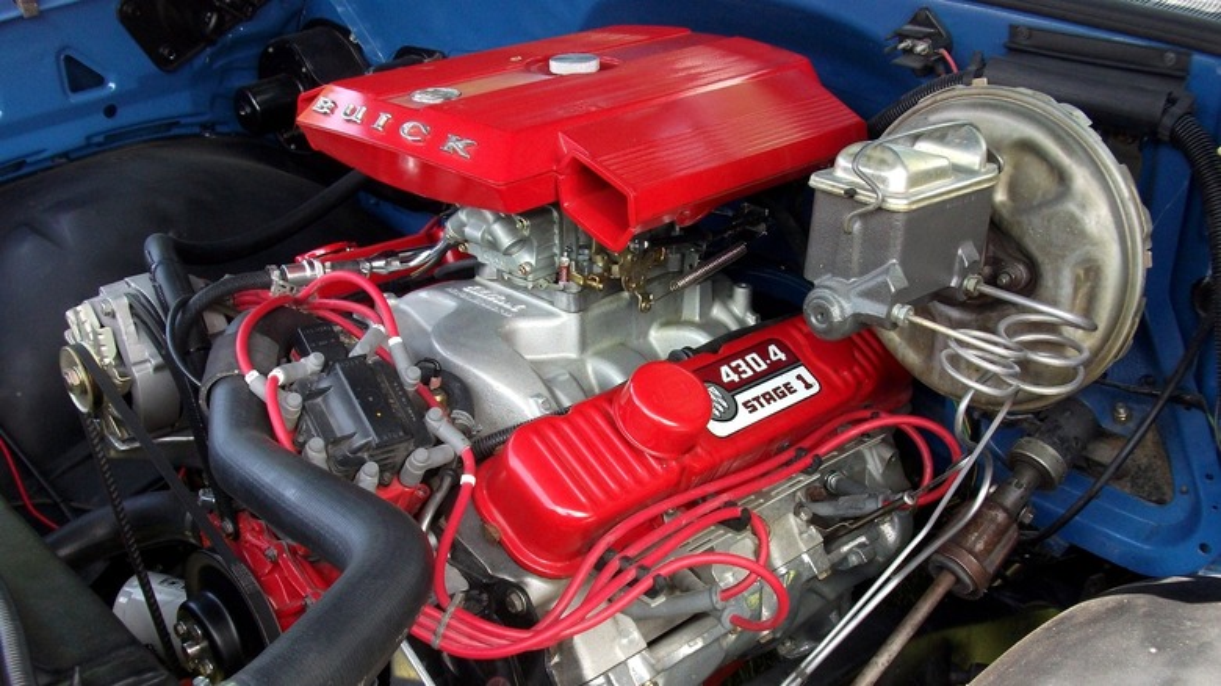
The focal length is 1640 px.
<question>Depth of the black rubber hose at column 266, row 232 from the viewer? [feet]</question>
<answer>5 ft.</answer>
